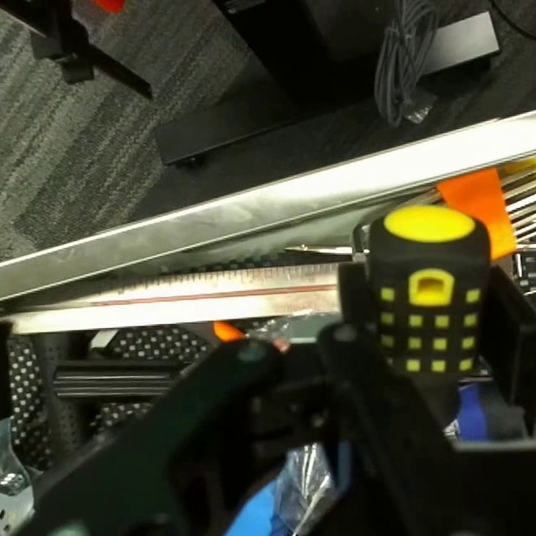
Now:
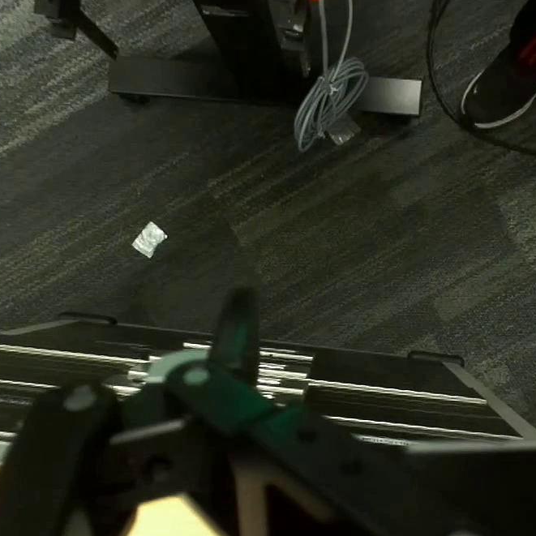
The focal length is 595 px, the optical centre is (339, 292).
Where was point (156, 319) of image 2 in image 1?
hidden
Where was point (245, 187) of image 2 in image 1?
hidden
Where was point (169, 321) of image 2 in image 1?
hidden
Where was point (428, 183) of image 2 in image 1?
out of view
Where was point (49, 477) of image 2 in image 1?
on the gripper
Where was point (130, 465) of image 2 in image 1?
on the gripper
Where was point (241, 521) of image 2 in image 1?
on the gripper
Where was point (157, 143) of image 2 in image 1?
hidden
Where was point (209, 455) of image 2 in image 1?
on the gripper
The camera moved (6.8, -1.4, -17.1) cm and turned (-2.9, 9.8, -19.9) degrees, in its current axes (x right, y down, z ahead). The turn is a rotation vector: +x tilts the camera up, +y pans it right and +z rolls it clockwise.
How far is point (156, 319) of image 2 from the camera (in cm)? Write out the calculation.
Match in image 1: hidden, so can't triangulate
Depth by eye: about 127.3 cm
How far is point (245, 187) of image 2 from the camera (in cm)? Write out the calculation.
Match in image 1: hidden, so can't triangulate
Depth by eye: about 125.6 cm
